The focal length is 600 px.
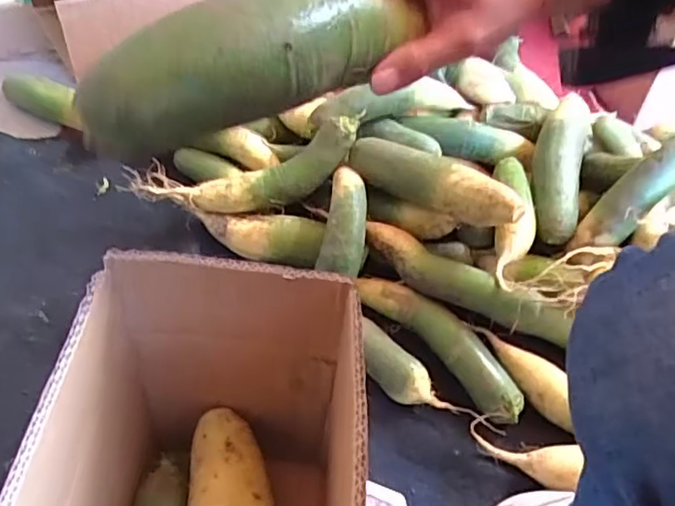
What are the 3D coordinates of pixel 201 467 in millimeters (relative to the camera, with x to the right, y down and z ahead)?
(-92, 147, 415)

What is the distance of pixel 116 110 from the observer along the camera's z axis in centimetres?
24.7

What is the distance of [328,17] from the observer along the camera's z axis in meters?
0.29

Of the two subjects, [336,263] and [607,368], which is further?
[336,263]

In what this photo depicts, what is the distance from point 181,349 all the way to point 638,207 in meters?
0.56

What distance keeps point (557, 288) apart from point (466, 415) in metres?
0.18

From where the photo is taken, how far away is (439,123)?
33.28 inches

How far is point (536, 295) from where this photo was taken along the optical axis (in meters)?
0.65

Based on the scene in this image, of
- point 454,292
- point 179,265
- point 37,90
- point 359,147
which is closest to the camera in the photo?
point 179,265

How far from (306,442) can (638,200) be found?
491 millimetres

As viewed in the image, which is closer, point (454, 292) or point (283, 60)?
point (283, 60)

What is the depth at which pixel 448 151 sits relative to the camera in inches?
34.01

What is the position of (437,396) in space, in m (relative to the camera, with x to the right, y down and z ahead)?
(0.109, 0.157, 0.656)

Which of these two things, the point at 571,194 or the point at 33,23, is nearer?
the point at 571,194

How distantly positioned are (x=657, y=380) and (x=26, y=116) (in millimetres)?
994

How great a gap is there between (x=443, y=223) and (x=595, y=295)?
48.7cm

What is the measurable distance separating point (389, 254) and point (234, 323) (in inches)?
15.56

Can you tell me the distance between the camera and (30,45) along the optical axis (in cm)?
110.9

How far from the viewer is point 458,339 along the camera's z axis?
26.34 inches

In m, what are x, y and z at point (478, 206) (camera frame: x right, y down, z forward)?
(0.158, -0.052, 0.669)

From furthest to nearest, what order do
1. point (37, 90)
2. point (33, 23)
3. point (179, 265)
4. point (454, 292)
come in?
point (33, 23)
point (37, 90)
point (454, 292)
point (179, 265)

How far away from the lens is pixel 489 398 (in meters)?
0.65

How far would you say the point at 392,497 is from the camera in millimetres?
578
